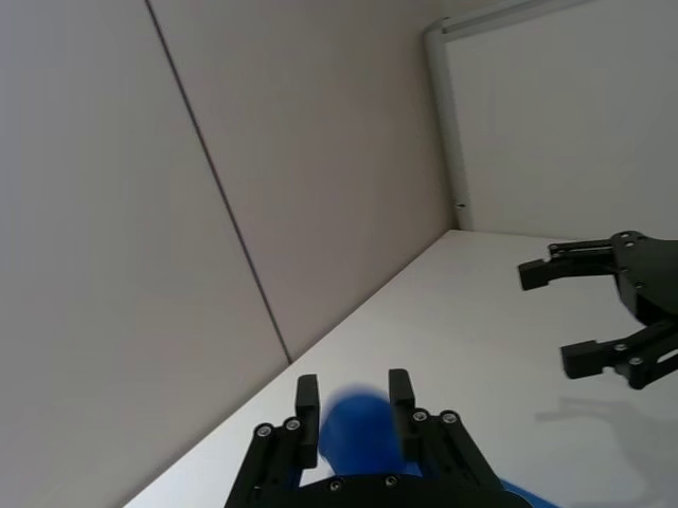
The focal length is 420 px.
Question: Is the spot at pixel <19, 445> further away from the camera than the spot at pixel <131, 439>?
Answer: No

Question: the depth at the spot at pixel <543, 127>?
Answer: 61.6 centimetres

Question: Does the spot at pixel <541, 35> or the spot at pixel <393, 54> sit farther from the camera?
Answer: The spot at pixel <393, 54>

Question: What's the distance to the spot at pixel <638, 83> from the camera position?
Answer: 51.7 centimetres

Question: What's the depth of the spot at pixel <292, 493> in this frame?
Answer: 12.7 centimetres

